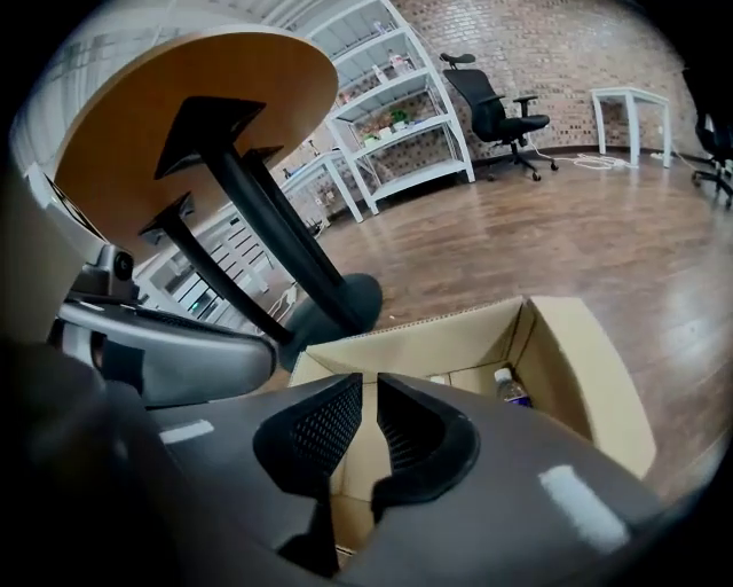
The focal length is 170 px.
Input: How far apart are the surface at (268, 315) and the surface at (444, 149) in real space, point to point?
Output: 2273 millimeters
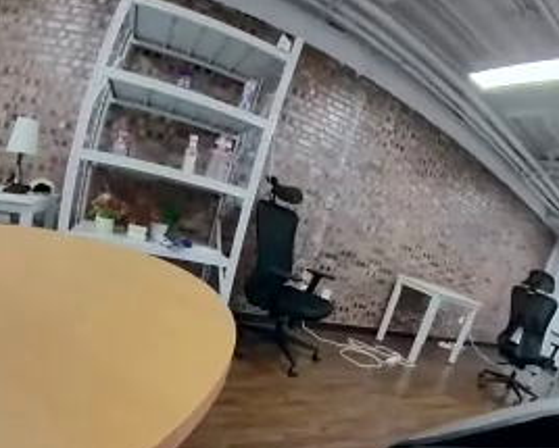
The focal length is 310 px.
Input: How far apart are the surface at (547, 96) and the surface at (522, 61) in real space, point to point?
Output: 380 millimeters
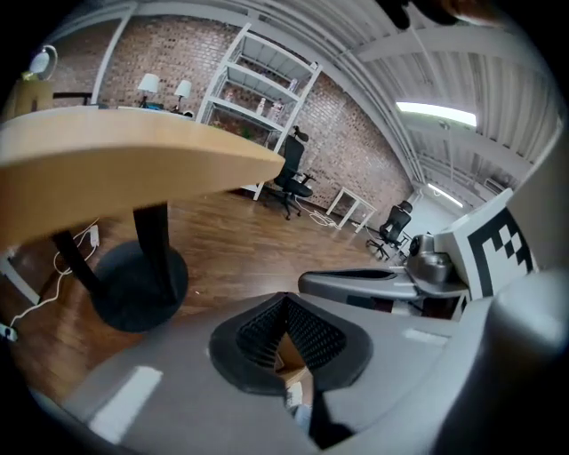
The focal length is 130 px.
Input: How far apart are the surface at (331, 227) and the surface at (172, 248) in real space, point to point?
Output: 2374 millimeters
